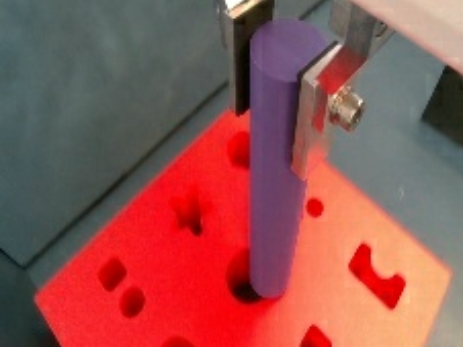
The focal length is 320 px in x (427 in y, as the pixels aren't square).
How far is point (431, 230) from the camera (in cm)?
33.5
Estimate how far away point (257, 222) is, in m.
0.19
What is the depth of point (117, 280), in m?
0.26
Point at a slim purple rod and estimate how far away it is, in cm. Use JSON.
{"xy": [281, 50], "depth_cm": 13.0}
